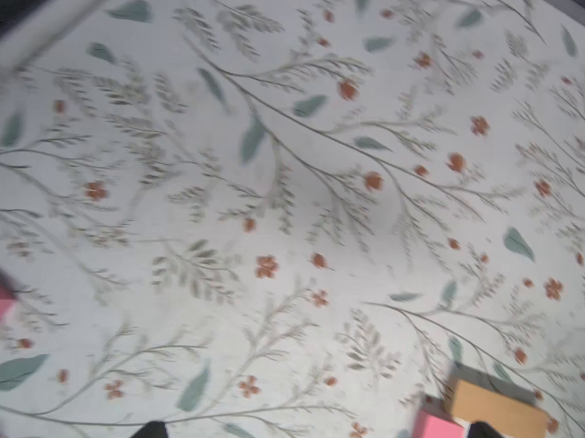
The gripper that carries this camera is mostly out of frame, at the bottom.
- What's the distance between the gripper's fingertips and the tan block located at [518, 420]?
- That's about 0.205 m.
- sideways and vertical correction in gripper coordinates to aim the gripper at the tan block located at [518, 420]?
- You'd move 0.147 m to the right and 0.111 m down.
